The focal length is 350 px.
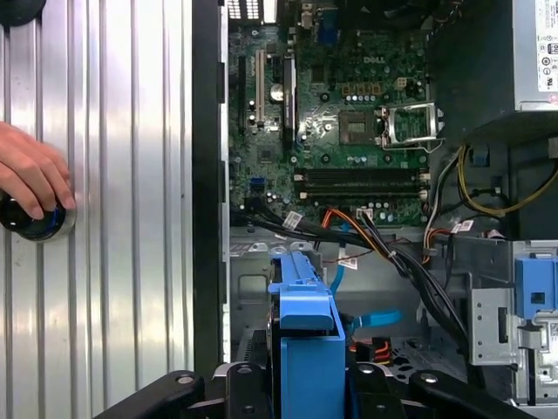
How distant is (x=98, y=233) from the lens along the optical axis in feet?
1.411

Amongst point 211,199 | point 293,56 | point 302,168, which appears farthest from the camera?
point 302,168

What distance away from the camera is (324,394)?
0.111m

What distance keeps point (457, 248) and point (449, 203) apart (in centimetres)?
8.9

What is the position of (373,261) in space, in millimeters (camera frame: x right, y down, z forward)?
(121, 60, 434)

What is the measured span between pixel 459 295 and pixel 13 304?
549mm

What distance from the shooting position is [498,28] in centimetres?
30.1

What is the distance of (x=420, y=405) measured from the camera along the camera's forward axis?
0.340 ft

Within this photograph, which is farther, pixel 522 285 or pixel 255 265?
pixel 255 265

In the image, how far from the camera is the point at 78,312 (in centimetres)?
42.7

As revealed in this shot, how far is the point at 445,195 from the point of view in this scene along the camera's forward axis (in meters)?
0.427

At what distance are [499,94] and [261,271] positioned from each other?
306 millimetres

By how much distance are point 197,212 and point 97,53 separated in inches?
12.39

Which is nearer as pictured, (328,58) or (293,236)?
(293,236)

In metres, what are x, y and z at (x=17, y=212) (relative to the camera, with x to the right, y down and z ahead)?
(-0.286, -0.001, 0.377)

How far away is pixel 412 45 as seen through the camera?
0.420 m

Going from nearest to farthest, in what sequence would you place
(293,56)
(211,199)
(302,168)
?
(211,199) < (293,56) < (302,168)

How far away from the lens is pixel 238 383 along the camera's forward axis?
103 millimetres

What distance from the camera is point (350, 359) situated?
122 mm

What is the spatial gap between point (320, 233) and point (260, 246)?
97 millimetres

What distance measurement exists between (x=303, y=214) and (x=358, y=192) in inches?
2.71

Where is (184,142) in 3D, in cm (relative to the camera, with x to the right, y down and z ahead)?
(-11.7, -8.9, 43.7)

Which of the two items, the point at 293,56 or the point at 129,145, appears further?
the point at 129,145
